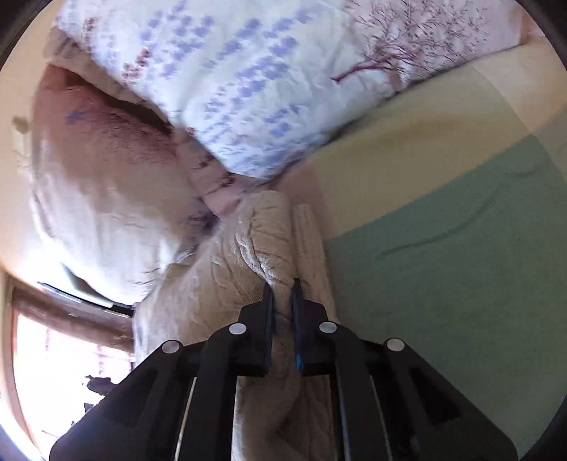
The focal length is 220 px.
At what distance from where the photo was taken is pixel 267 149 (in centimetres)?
18.8

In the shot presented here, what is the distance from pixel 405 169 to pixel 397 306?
85 mm

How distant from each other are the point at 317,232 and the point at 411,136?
9.8 cm

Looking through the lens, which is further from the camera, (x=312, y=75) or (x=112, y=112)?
(x=112, y=112)

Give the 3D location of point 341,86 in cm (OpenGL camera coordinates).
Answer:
(4.4, 10.6, -12.7)

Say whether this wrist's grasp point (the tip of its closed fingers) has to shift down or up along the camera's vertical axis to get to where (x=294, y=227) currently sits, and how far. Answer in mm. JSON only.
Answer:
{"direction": "up", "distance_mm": 40}

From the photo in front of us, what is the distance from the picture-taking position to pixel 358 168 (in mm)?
147

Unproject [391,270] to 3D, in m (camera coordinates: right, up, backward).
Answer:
(0.065, -0.022, -0.114)

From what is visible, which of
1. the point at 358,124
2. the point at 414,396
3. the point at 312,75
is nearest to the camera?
the point at 414,396

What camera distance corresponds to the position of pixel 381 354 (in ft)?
0.21

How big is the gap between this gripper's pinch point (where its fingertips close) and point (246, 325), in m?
0.05

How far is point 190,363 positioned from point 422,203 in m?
0.14

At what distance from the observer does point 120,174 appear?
7.42 inches

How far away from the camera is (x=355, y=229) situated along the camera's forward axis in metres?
0.14

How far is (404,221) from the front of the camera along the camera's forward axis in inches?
4.61

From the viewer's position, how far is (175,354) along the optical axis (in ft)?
0.21

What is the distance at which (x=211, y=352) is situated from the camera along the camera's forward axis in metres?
0.06

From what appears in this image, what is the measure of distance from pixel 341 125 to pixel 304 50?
76 millimetres

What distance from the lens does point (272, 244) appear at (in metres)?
0.12

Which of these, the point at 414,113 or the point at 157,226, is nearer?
the point at 414,113

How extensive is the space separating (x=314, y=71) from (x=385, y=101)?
0.220ft

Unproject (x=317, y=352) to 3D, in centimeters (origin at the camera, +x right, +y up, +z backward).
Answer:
(1.3, -4.2, -6.9)

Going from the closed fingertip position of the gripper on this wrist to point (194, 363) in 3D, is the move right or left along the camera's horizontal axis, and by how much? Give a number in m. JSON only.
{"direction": "left", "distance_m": 0.033}

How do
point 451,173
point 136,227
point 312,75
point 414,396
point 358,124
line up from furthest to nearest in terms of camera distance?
point 136,227
point 358,124
point 312,75
point 451,173
point 414,396

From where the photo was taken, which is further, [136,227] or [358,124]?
[136,227]

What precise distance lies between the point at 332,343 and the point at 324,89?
156 mm

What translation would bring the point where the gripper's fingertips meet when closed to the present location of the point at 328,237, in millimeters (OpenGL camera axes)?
(32, 34, -21)
